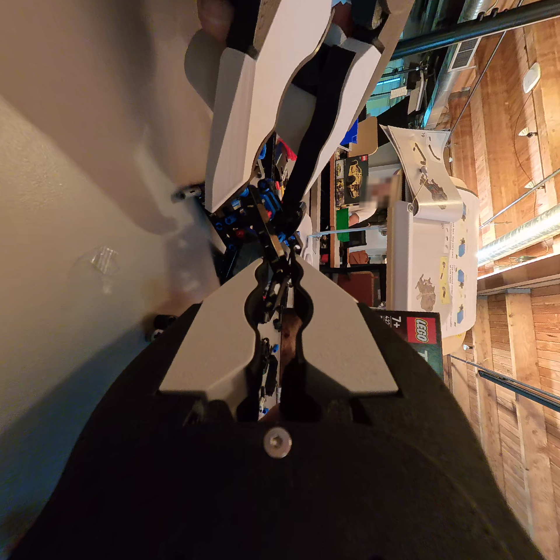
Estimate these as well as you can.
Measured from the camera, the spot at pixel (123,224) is 10.1 cm away.
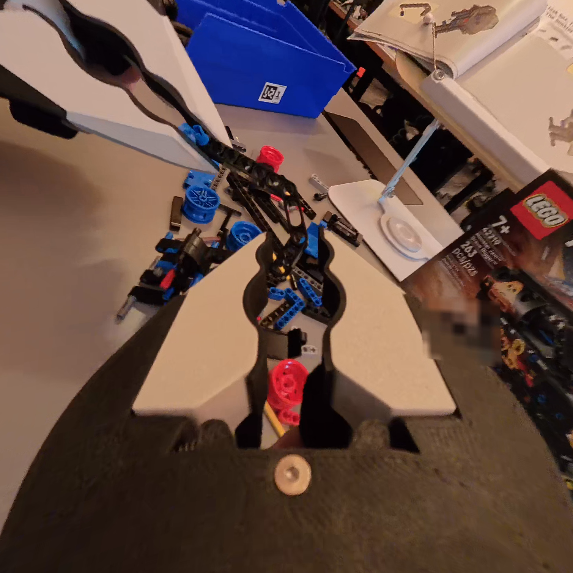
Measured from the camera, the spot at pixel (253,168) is 13.5 cm away.
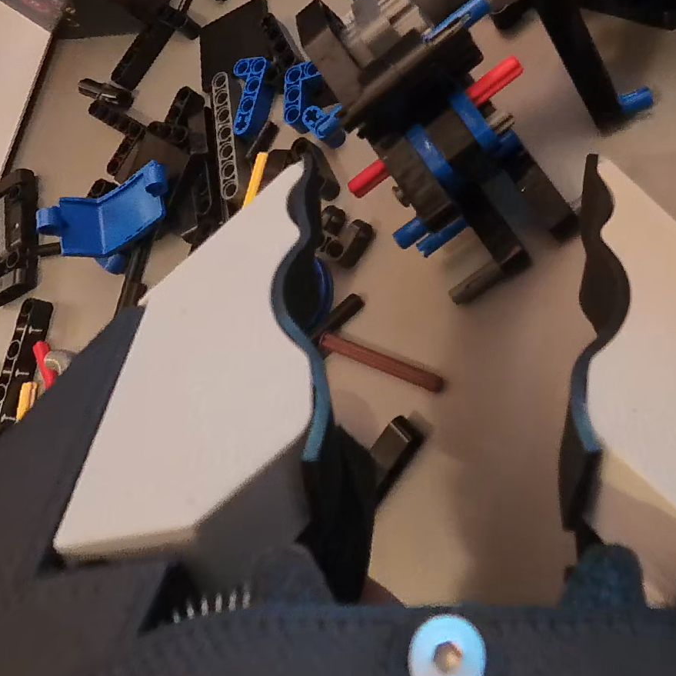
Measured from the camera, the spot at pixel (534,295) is 15.8 cm away.
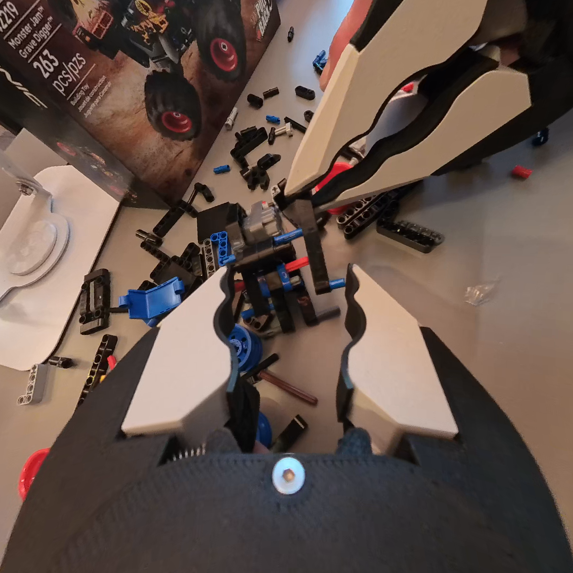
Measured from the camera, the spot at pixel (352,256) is 18.4 cm away.
